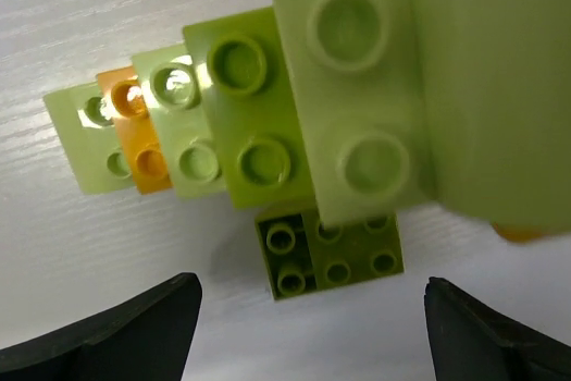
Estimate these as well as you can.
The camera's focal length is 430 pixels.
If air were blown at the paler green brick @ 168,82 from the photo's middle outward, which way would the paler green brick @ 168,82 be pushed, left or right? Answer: left
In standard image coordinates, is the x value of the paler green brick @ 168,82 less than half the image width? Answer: yes
